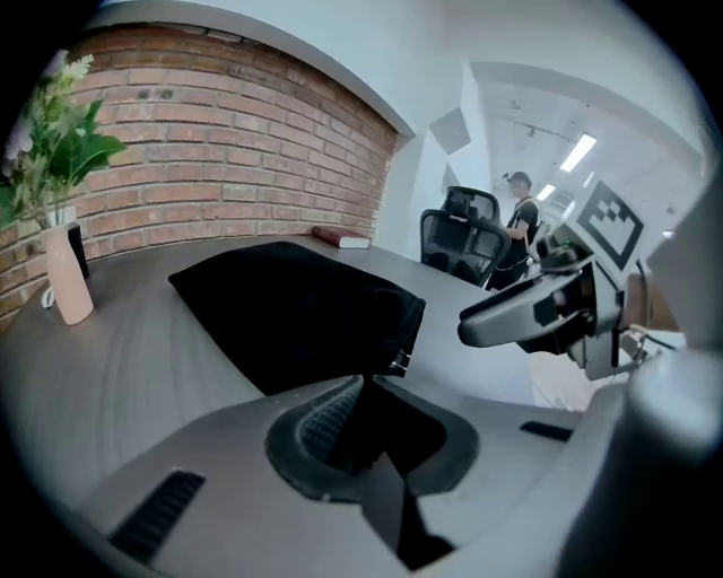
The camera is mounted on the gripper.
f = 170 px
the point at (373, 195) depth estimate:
91 centimeters
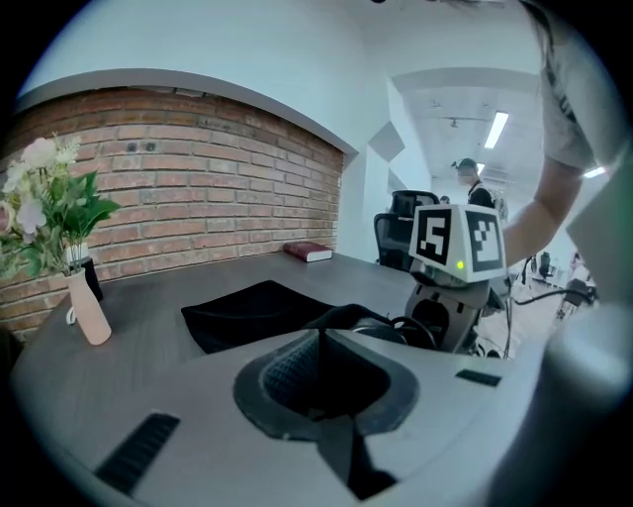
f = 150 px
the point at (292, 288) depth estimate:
40 centimeters
